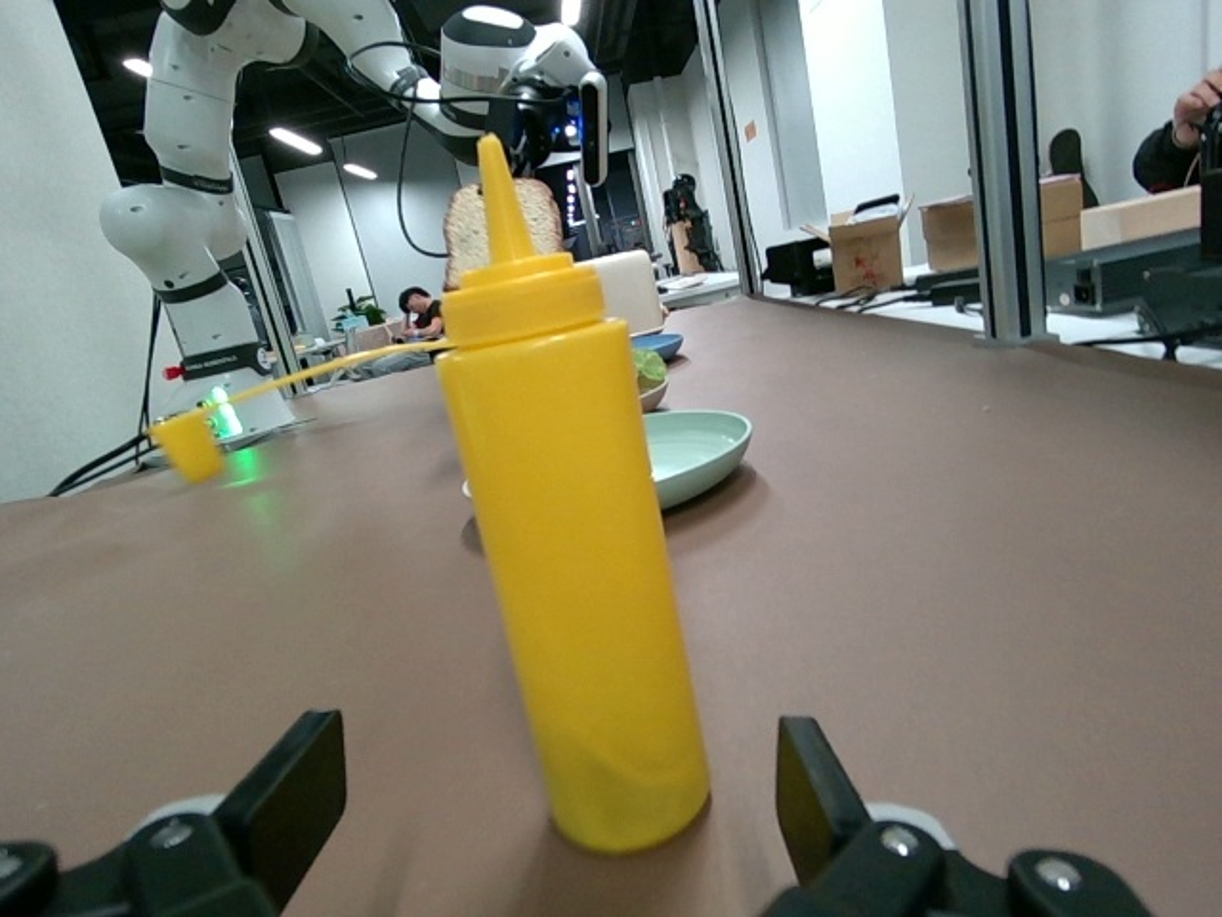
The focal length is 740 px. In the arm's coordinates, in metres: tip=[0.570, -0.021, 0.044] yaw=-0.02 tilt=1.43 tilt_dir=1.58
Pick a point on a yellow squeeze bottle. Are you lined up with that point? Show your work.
Yellow squeeze bottle: pixel (537, 373)
Spot straight below the gripper: (615, 902)
Offset right in the image ≈ 0.012 m (measured parallel to the ground, though from here the point appears left of the landing spot)
Offset up in the image ≈ 0.015 m
Image right, in the arm's axes = (cos(yaw), sin(yaw)) = (cos(-0.02), sin(-0.02)) = (1.000, -0.020)
Image up, in the arm's axes = (-sin(yaw), cos(yaw)) = (0.020, 1.000)
Move = offset right × image right + offset up × image up = 0.012 × (1.000, -0.020) + 0.015 × (0.020, 1.000) = (0.012, 0.015) m
Goal = tip + move = (0.570, -0.021) + (0.012, 0.015) = (0.582, -0.006) m
Distance to move = √(0.012² + 0.015²) = 0.019 m
Lined up (within 0.02 m)? 0.019 < 0.02, so yes
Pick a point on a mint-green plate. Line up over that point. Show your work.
Mint-green plate: pixel (680, 449)
Spot straight below the gripper: (615, 902)
Offset right in the image ≈ 0.056 m
Offset up in the image ≈ 0.390 m
Image right, in the arm's axes = (cos(yaw), sin(yaw)) = (cos(-0.02), sin(-0.02)) = (1.000, -0.020)
Image up, in the arm's axes = (-sin(yaw), cos(yaw)) = (0.020, 1.000)
Move = offset right × image right + offset up × image up = 0.056 × (1.000, -0.020) + 0.390 × (0.020, 1.000) = (0.064, 0.389) m
Goal = tip + move = (0.570, -0.021) + (0.064, 0.389) = (0.634, 0.368) m
Distance to move = √(0.064² + 0.389²) = 0.394 m
Lined up before the move (within 0.02 m)? 0.394 ≥ 0.02, so no
